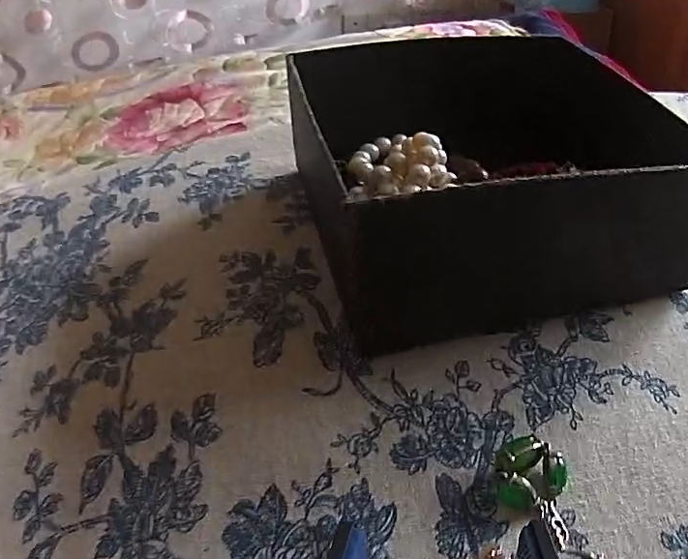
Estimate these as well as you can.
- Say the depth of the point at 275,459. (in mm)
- 157 mm
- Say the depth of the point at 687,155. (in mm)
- 182 mm
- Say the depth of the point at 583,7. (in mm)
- 1641 mm
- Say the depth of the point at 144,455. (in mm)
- 161 mm
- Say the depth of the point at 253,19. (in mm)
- 1901 mm
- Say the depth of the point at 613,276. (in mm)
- 181 mm
